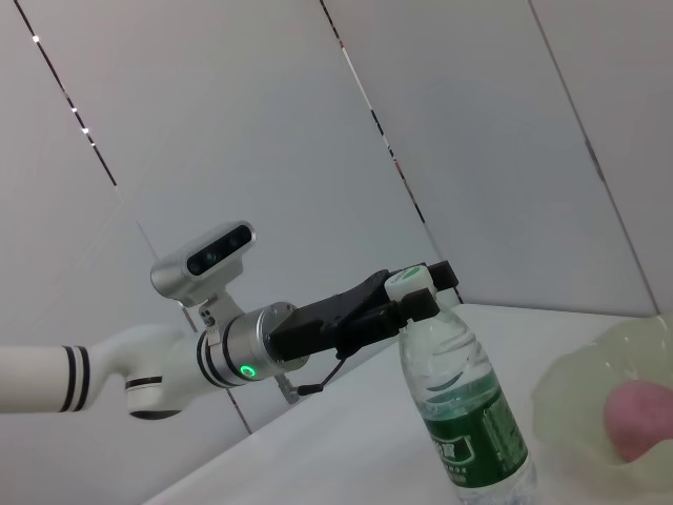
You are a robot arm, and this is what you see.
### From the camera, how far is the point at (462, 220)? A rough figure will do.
95 cm.

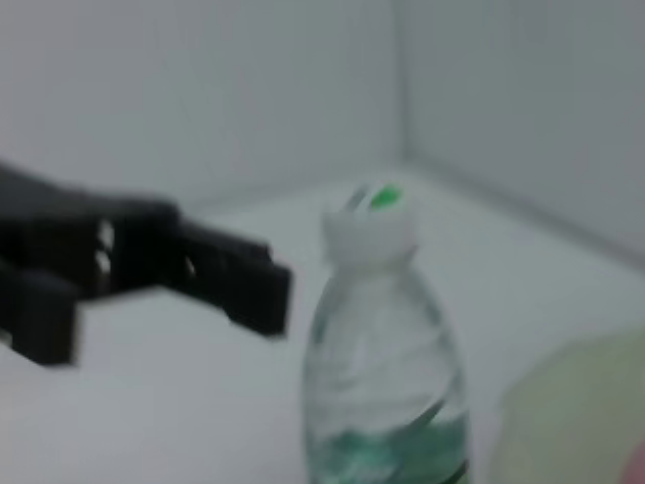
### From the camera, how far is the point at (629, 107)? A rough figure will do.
75 cm.

